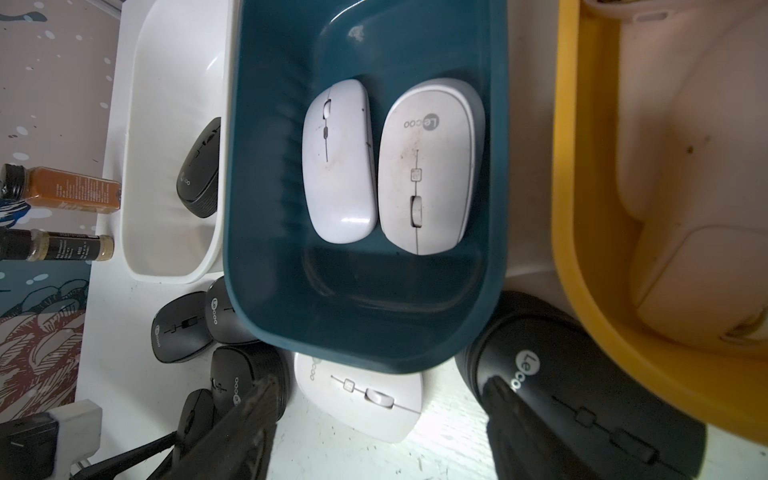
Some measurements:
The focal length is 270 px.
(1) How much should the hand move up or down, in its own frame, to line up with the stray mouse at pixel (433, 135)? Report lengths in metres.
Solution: The up/down move of the end effector in its own frame that lines it up with the stray mouse at pixel (433, 135) is 0.069 metres up.
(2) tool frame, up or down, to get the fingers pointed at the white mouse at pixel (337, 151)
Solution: In the gripper frame, the vertical direction toward the white mouse at pixel (337, 151) is up.
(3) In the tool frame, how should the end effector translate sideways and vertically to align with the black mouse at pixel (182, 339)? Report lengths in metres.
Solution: The alignment correction needed for the black mouse at pixel (182, 339) in the gripper's own frame is 0.196 metres left and 0.113 metres down.
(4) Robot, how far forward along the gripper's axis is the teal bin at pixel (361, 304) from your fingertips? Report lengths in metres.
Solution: The teal bin at pixel (361, 304) is 0.087 metres ahead.
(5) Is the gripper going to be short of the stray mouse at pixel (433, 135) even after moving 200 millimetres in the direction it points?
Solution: no
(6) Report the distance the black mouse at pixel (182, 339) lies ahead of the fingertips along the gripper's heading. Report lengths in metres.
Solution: Around 0.130 metres to go.
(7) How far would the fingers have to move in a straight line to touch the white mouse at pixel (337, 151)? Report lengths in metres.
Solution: About 0.139 metres from the white mouse at pixel (337, 151).
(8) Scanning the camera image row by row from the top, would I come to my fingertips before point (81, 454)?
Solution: Yes.
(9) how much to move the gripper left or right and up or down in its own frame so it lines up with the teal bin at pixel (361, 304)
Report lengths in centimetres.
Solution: To line the gripper up with the teal bin at pixel (361, 304) in its own frame, it should move 1.5 centimetres left and 3.6 centimetres down.
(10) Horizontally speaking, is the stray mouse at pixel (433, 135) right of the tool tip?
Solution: yes
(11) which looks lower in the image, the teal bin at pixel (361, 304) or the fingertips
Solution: In the image, the fingertips appear lower than the teal bin at pixel (361, 304).
